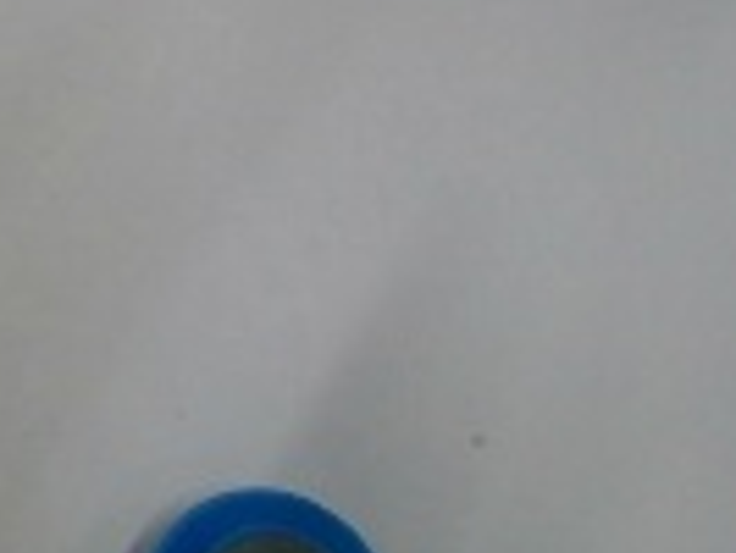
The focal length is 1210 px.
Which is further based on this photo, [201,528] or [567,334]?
[567,334]

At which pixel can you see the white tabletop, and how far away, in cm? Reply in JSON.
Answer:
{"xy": [124, 35], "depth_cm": 18.1}

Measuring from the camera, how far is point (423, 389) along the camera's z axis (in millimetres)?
167

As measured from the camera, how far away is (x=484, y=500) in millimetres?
162

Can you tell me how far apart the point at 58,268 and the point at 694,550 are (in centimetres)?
9.0

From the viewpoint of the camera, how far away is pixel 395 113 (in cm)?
18.9

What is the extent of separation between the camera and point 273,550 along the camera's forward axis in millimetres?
140

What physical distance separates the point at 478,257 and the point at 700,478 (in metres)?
0.041

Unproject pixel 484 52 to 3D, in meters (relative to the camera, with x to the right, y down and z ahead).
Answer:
(0.018, -0.037, 0.201)

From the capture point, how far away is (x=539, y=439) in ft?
0.552

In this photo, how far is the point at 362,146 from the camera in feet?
0.604

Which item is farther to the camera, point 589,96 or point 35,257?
point 589,96

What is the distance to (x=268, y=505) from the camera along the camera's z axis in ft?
0.472

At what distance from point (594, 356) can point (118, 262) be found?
0.068 m

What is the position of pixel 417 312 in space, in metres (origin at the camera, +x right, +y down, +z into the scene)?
(0.006, 0.005, 0.173)

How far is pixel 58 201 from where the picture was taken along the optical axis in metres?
0.164

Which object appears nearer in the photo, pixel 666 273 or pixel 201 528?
pixel 201 528
